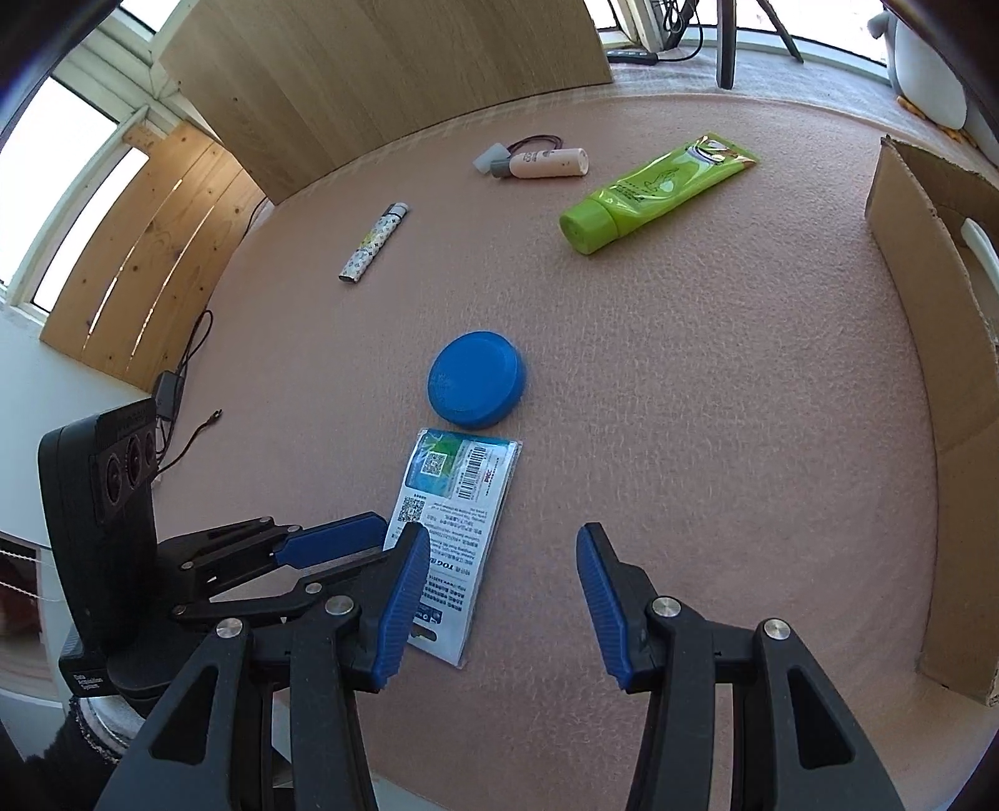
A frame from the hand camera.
- What's the actual width across the blue disc in cm?
- roughly 4.9 cm
- How much distance separates the camera from the green squeeze tube in cm?
- roughly 17.5 cm
